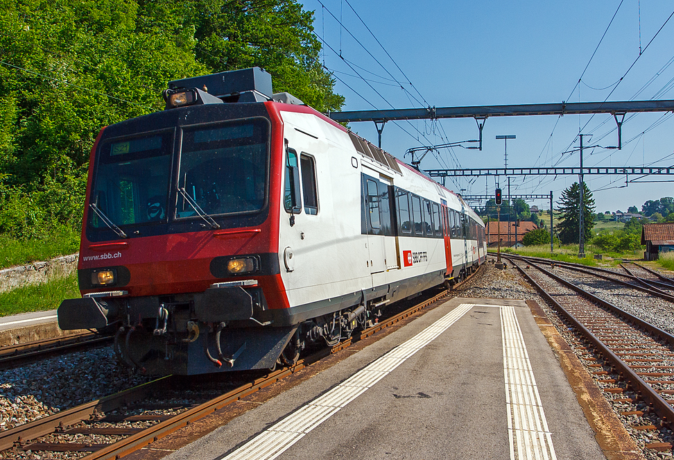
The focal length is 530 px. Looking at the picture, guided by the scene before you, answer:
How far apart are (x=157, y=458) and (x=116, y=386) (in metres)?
2.92

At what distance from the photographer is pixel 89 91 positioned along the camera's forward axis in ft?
65.0

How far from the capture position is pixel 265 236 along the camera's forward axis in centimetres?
548

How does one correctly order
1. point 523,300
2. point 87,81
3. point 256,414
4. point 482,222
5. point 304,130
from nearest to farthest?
point 256,414 < point 304,130 < point 523,300 < point 87,81 < point 482,222

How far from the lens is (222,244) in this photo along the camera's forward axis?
18.3 ft

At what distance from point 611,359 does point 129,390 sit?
677 cm

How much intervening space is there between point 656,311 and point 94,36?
77.3 feet

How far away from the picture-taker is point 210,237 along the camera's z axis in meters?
5.61

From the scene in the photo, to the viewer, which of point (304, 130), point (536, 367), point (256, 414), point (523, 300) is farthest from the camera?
point (523, 300)

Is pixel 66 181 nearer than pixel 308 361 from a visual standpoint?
No

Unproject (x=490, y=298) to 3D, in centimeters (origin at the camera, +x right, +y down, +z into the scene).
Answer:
(499, 223, 1718)

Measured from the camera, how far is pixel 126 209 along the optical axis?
20.0 ft

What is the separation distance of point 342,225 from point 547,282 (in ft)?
65.6

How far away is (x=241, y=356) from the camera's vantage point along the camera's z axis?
227 inches

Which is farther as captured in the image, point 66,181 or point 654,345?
point 66,181

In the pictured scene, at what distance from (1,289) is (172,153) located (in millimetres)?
10898

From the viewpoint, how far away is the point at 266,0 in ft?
107

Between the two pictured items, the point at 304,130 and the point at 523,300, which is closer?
the point at 304,130

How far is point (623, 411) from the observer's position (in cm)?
578

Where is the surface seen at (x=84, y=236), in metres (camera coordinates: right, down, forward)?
(-2.96, 0.07, 6.29)

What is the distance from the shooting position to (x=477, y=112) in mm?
19758

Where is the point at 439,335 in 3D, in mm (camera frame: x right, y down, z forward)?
(1925, 1983, 9970)

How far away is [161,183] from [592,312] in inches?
486
